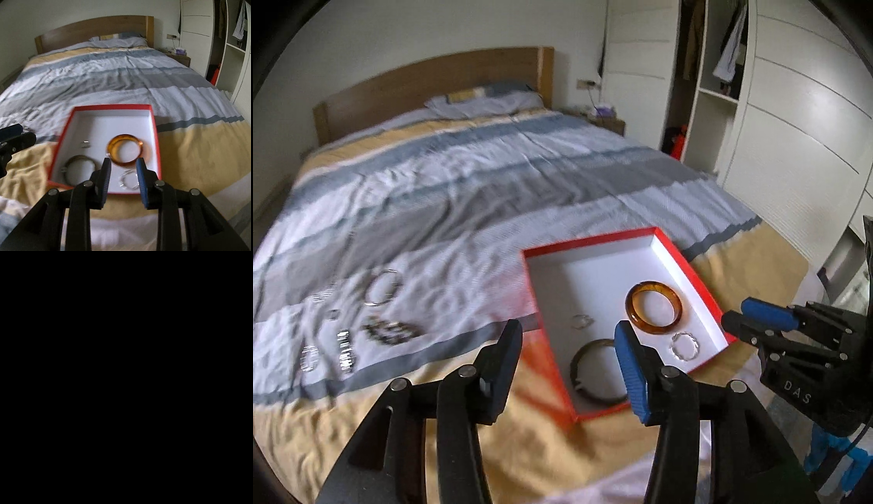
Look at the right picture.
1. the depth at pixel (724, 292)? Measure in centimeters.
30.0 cm
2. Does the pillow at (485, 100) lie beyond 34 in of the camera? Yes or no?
yes
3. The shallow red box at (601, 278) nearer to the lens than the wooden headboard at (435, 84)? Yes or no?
yes
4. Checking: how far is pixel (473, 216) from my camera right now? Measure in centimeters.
40.2 cm
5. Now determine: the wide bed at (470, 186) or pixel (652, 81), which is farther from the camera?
pixel (652, 81)
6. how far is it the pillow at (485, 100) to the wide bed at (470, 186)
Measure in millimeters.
1113 mm
